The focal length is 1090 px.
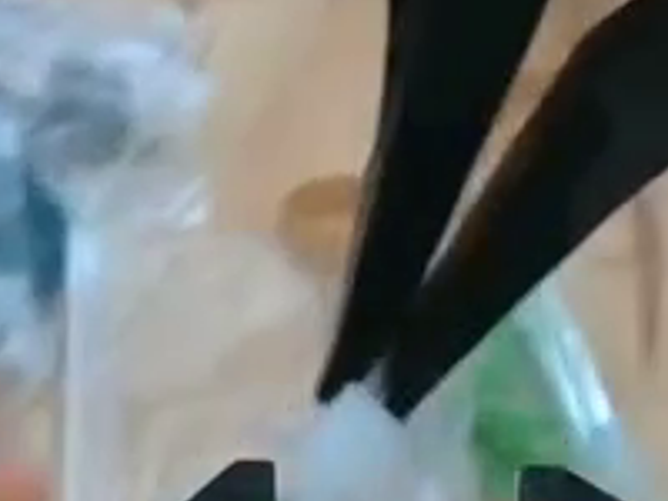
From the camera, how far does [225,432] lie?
304mm

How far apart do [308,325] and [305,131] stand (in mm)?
111

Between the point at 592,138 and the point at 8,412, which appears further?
the point at 8,412

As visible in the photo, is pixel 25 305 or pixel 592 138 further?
pixel 25 305

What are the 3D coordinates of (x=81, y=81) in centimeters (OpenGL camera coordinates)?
(-8.9, 5.8, -38.2)

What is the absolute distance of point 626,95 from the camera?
0.139 metres

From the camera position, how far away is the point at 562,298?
0.358 m

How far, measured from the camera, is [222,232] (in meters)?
0.376

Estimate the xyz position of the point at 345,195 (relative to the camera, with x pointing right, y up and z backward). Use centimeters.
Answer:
(0.4, 1.9, -38.6)

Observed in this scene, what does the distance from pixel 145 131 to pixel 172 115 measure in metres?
0.012

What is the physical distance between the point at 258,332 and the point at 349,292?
0.197m

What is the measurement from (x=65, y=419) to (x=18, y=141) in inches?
3.41

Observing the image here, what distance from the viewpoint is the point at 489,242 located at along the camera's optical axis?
0.465 feet

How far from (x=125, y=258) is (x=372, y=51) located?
17.4 cm

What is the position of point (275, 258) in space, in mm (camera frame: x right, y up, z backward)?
(-20, -3, -366)

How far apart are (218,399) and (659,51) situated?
20.5 cm

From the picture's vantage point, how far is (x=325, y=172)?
0.408 meters

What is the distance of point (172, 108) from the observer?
15.45 inches

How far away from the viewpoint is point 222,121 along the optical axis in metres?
0.432

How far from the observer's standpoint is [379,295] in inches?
5.64
